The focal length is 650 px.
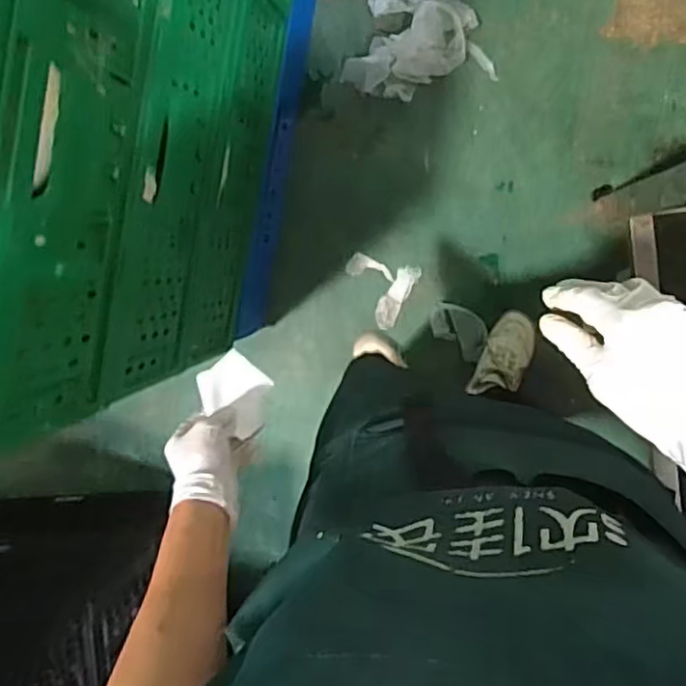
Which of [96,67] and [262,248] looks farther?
[262,248]

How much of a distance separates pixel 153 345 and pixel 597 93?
917mm

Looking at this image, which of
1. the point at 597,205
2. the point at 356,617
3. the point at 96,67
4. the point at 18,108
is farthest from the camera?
the point at 597,205

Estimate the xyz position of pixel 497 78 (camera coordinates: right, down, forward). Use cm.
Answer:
(30.0, -51.4, 117.2)

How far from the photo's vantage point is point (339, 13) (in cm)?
121.7

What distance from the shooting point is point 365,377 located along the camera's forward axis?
0.84m

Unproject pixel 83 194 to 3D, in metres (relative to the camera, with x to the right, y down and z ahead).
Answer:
(-0.254, -0.154, 0.674)

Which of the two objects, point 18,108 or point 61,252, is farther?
point 61,252

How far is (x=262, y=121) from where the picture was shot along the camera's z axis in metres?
1.09

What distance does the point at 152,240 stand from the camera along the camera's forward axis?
829mm

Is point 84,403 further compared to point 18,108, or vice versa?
point 84,403

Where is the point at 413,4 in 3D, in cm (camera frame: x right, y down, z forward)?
(13.8, -65.5, 117.2)

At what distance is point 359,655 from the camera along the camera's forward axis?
0.27 meters

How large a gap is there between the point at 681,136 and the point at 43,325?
1.11 metres

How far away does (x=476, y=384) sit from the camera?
1203 millimetres

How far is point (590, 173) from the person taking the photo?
118.3 cm

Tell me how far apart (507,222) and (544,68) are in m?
0.30

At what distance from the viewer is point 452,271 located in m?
1.26

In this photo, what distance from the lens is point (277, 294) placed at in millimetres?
1301

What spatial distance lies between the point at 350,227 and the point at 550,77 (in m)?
0.48

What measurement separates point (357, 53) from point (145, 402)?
2.571 ft

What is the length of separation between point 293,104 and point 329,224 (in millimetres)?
244

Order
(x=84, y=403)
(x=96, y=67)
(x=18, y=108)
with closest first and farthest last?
(x=18, y=108) < (x=96, y=67) < (x=84, y=403)
